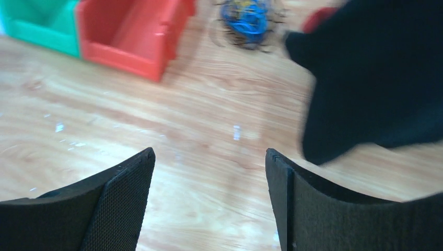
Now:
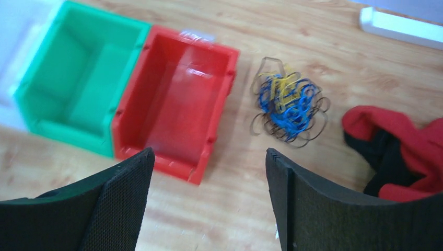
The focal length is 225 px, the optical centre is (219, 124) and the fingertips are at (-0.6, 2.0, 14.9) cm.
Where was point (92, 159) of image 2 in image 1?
[63, 67]
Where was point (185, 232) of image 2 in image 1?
[145, 131]
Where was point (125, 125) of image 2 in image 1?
[90, 13]
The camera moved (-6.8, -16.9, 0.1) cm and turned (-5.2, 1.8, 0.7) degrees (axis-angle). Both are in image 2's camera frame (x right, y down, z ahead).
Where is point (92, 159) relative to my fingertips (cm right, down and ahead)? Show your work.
In image 1: (63, 67)
Lens distortion: small
Corrected for the turn = (63, 67) rotated by (5.2, -1.8, -0.7) degrees = (47, 45)
Disparity in y = 45 - 159 = -114 px
Pixels from centre = 45 - 124 = -79 px
Depth = (focal length × move down - pixels from centre × move ahead) / disparity = (225 × (-16.9) - (-79) × 0.1) / (-114) = (-3802.5 - (-7.9)) / (-114) = -3794.6 / (-114) = 33.3 cm
Right of the camera = (x - centre x) × depth / focal length = (92 - 219) × 33.3 / 225 = -18.8 cm
Down from the camera = (y - centre y) × depth / focal length = (159 - 124) × 33.3 / 225 = 5.2 cm
From the fingertips = (right, down, depth) - fingertips = (-18.8, 5.2, 33.3) - (-0.6, 2.0, 14.9) = (-18.2, 3.2, 18.4) cm
Between the fingers? no
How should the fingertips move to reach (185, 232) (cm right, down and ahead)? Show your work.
In image 1: (145, 131)
Lens distortion: small
Corrected for the turn = (145, 131) rotated by (5.2, -1.8, -0.7) degrees = (137, 111)
Disparity in y = 111 - 232 = -121 px
Pixels from centre = 111 - 124 = -13 px
Depth = (focal length × move down - pixels from centre × move ahead) / disparity = (225 × (-16.9) - (-13) × 0.1) / (-121) = (-3802.5 - (-1.3)) / (-121) = -3801.2 / (-121) = 31.4 cm
Right of the camera ≈ -4.7 cm
Down from the camera ≈ 15.3 cm
From the fingertips = (right, down, depth) - fingertips = (-4.7, 15.3, 31.4) - (-0.6, 2.0, 14.9) = (-4.1, 13.3, 16.5) cm
Between the fingers? no
